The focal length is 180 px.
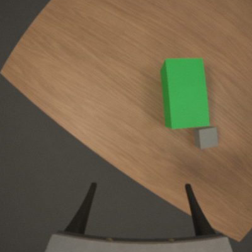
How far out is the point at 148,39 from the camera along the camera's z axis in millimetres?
309

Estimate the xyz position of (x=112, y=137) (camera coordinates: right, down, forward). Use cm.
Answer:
(-2.3, 2.1, 32.4)

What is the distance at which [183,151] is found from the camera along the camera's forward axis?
1.035 feet

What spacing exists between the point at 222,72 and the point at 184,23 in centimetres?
12.3

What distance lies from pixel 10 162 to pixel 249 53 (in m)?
1.582

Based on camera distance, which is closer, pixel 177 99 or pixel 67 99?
pixel 177 99

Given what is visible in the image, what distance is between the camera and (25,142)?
120.9 centimetres

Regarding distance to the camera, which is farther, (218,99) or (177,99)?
(218,99)

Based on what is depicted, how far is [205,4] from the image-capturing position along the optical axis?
295mm

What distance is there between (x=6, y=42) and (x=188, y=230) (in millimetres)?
2126

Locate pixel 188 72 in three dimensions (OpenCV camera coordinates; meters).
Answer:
(0.089, -0.079, 0.242)

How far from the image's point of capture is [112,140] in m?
0.324

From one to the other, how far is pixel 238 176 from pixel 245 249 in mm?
1586

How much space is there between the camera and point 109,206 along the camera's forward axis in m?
1.185

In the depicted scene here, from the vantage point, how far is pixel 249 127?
303 mm

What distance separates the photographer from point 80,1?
315 millimetres

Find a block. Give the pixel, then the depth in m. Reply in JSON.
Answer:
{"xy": [184, 93], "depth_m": 0.244}
